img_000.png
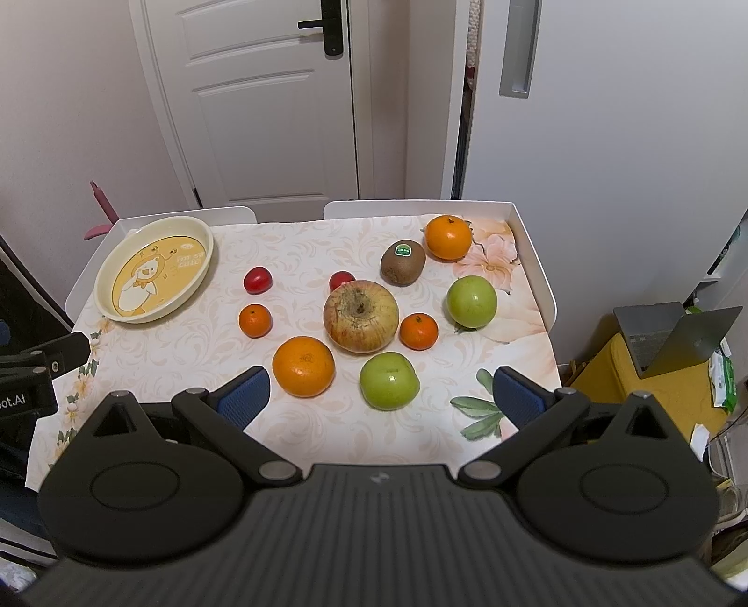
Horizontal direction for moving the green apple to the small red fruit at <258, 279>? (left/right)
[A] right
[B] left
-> B
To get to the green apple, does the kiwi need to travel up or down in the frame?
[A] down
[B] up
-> A
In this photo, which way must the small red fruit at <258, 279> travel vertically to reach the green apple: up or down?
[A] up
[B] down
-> B
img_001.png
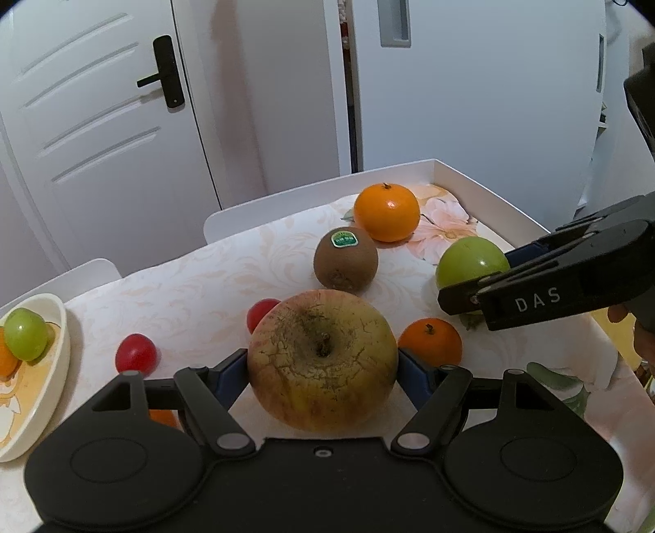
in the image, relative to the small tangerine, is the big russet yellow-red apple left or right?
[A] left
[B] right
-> A
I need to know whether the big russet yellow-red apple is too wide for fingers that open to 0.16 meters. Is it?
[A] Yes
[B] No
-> B
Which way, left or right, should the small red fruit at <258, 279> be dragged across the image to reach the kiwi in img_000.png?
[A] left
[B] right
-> B
